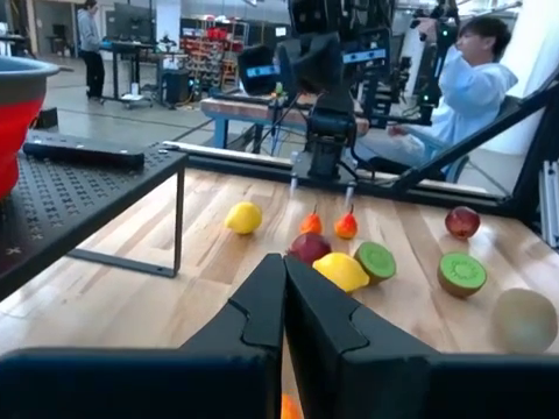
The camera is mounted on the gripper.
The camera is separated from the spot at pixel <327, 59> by forty-three centimetres.
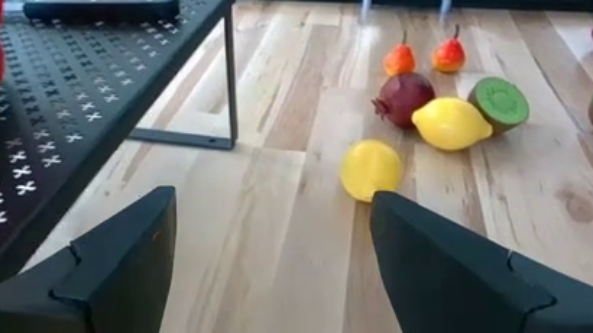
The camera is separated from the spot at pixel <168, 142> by forty-one centimetres.
